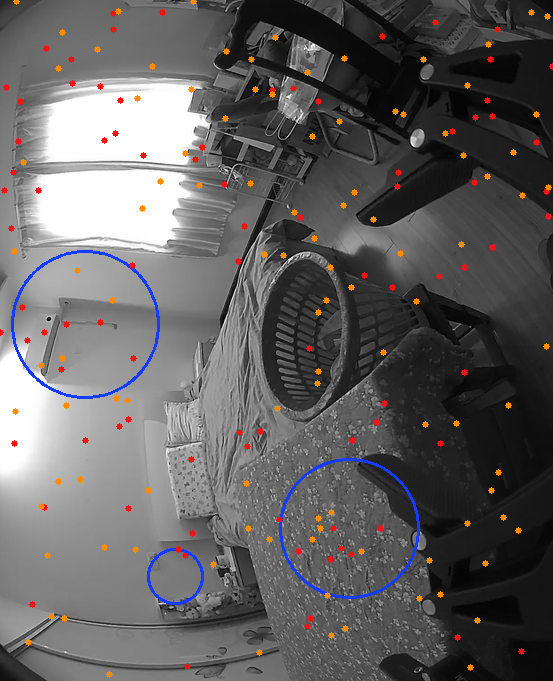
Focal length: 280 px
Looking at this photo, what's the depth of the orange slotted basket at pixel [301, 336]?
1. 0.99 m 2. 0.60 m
2
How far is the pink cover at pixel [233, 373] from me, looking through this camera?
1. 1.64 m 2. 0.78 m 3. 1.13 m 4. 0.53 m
1
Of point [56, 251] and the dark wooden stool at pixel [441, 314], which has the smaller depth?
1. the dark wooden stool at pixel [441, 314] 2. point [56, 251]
1
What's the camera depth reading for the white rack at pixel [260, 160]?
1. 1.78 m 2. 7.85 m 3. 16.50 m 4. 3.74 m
1
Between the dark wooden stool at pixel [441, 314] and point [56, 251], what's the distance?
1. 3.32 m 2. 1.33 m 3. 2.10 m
1
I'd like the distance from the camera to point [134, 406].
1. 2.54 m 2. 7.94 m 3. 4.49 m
1
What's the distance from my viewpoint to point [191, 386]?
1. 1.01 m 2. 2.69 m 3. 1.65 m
2
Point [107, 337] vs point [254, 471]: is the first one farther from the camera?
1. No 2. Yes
2
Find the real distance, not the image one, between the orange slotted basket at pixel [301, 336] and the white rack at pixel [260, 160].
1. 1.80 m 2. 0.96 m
1
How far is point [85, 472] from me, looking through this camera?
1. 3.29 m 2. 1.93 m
2
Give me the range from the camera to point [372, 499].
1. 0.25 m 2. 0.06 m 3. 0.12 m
1
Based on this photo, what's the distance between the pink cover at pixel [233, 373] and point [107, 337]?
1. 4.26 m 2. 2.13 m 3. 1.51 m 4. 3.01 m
2
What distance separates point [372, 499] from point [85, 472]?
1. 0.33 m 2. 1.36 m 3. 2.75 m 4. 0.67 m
3
